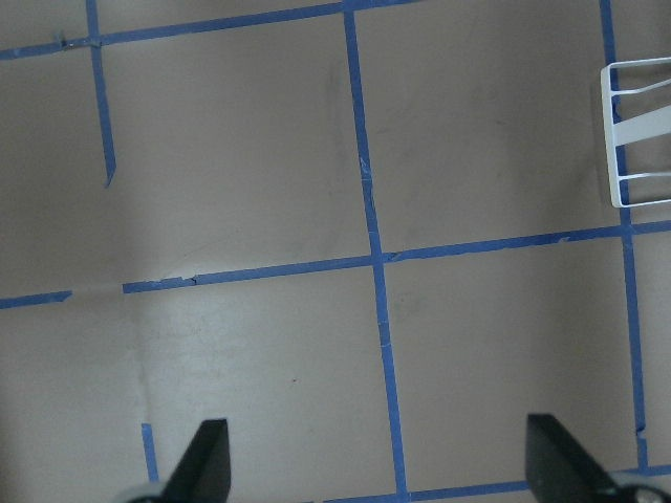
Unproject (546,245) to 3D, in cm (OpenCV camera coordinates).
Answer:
(19.9, -0.6, 46.5)

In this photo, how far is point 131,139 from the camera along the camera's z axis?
18.45 inches

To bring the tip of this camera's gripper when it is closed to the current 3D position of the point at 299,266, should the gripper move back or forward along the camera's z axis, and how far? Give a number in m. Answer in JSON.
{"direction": "forward", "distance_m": 0.312}

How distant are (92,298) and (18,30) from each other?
267 mm

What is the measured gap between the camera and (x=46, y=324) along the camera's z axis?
1.584 feet

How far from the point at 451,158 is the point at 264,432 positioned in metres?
0.323

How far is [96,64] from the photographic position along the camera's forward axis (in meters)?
0.465

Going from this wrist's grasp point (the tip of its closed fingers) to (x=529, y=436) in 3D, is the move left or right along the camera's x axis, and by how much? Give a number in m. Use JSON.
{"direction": "right", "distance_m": 0.044}

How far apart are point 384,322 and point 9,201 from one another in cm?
38.5

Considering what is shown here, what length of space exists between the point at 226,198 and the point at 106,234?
0.124 m

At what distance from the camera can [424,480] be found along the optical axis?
1.583 feet

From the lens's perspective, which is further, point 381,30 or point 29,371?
point 29,371

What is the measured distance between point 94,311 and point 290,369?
0.202 metres

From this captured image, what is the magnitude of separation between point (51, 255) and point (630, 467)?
1.988ft

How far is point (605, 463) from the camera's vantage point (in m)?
0.477

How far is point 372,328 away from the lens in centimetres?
47.4

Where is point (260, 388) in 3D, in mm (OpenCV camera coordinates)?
(-76, 135, 481)

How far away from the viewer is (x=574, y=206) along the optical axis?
18.18 inches

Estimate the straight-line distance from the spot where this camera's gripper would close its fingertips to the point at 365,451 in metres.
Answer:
0.352

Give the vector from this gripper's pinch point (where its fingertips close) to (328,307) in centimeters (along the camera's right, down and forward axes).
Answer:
(-2.1, -0.3, 31.4)

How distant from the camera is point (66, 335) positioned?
483 mm

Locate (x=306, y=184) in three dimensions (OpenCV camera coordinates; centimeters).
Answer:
(-3.0, -6.4, 46.7)

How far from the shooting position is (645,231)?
461 mm
